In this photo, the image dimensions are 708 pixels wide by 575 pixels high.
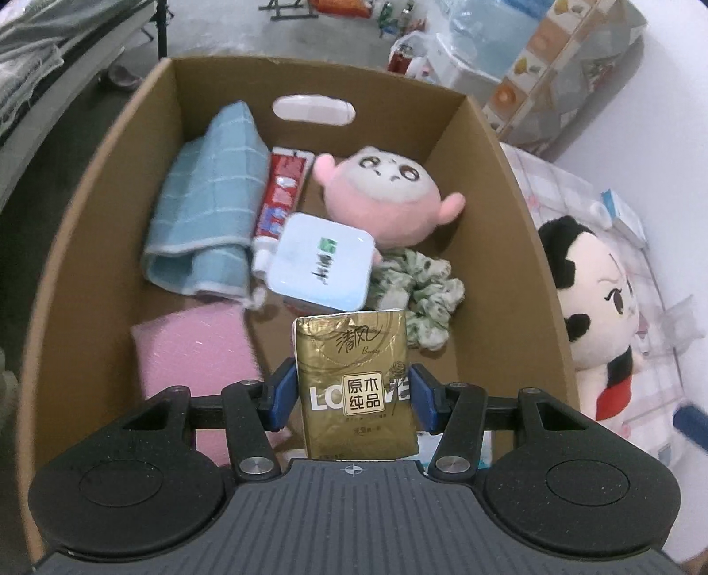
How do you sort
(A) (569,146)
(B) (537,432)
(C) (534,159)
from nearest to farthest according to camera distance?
1. (B) (537,432)
2. (C) (534,159)
3. (A) (569,146)

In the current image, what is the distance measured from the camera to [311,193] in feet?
0.99

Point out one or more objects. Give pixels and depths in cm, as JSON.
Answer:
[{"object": "black-haired doll", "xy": [595, 305], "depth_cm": 19.8}, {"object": "gold tissue pack", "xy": [356, 381], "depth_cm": 13.0}, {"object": "cardboard box", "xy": [522, 247], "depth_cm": 20.4}]

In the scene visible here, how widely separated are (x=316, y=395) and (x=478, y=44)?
955mm

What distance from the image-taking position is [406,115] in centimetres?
28.5

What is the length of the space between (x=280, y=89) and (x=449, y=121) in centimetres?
16.5

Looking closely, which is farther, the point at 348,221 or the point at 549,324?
the point at 348,221

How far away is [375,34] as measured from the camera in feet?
4.79

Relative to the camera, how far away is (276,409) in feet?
0.32

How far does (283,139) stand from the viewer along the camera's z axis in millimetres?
302

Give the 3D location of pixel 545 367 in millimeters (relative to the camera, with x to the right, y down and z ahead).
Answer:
(115, 46, 175)

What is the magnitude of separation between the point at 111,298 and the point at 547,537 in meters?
0.23

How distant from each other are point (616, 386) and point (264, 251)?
12.22 inches

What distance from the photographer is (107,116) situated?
0.77 m

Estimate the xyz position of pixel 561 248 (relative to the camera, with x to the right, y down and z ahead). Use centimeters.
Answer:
(15.9, -3.3, 22.0)

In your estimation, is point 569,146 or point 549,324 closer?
point 549,324

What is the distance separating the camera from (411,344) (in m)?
0.25

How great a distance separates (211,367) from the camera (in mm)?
190
